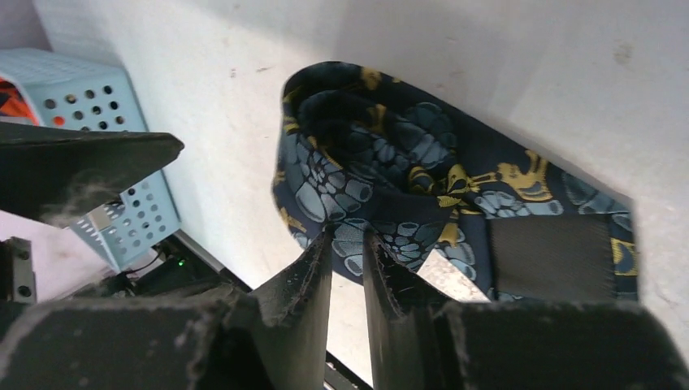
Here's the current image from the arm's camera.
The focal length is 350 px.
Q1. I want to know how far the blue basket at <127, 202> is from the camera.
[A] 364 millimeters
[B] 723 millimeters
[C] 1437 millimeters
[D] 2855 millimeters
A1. A

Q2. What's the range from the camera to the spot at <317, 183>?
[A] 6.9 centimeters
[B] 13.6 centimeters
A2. B

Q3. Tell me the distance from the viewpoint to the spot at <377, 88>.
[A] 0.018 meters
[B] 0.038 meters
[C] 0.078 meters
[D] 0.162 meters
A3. D

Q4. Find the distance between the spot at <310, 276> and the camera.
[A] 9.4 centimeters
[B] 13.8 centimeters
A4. A

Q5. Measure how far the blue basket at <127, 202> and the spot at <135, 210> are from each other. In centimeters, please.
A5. 1.4 centimeters

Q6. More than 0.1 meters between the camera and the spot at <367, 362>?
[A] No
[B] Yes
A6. B

